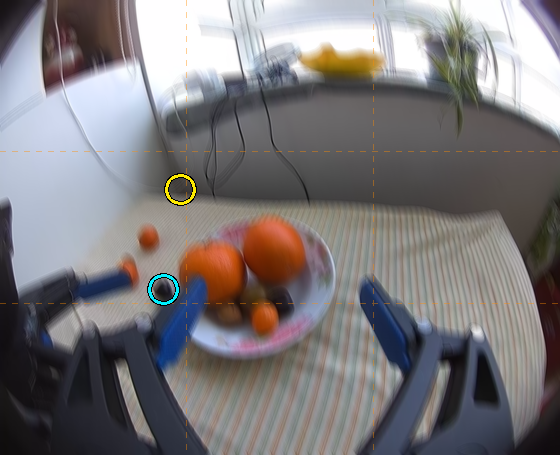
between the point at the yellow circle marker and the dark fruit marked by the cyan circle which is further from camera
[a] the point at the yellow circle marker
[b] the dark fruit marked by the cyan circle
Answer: [a] the point at the yellow circle marker
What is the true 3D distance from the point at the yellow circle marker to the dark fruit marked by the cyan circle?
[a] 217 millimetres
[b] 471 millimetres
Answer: [b] 471 millimetres
